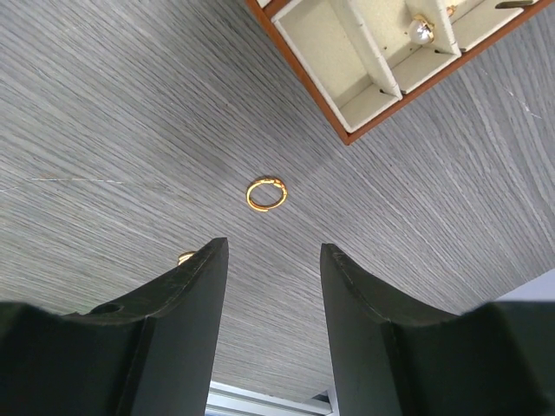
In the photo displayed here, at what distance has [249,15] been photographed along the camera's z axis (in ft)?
0.41

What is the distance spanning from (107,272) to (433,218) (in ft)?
0.66

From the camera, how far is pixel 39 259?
181 millimetres

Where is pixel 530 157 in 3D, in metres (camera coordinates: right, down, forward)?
(0.148, -0.030, 0.197)

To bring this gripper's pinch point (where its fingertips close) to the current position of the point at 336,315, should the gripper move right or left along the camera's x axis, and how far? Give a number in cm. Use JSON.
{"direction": "right", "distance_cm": 2.1}

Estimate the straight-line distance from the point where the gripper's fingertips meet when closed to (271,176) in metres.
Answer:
0.04

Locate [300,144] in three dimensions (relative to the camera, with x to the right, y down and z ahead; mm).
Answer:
(10, -31, 164)

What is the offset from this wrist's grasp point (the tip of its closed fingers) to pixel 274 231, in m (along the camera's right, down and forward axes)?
(0.000, -0.004, 0.049)

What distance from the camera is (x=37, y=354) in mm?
38

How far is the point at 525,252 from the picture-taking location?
263 mm

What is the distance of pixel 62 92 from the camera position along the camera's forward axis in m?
0.13

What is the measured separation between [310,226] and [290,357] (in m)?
0.16

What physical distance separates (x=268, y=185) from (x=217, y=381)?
0.737 feet

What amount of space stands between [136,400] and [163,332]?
0.041ft

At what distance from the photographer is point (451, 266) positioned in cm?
25.6

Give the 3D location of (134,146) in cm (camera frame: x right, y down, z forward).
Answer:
(-6.4, -2.7, 15.0)

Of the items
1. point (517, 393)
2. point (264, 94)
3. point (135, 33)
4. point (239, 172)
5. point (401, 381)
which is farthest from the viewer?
point (239, 172)

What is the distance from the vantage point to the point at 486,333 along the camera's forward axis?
0.120 ft

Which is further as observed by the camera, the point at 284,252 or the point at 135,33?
the point at 284,252

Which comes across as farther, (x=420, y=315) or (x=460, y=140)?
(x=460, y=140)

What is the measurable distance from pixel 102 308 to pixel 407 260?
21.1 cm

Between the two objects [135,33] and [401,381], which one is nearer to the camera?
[401,381]

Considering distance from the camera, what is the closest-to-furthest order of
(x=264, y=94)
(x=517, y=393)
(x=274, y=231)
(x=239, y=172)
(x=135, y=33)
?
(x=517, y=393), (x=135, y=33), (x=264, y=94), (x=239, y=172), (x=274, y=231)

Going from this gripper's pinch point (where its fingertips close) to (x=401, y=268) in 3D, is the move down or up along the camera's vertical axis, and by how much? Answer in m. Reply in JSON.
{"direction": "down", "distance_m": 0.026}

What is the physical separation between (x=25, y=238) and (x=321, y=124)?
0.522 ft

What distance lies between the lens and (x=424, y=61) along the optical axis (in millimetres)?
133

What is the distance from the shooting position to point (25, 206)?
0.16m
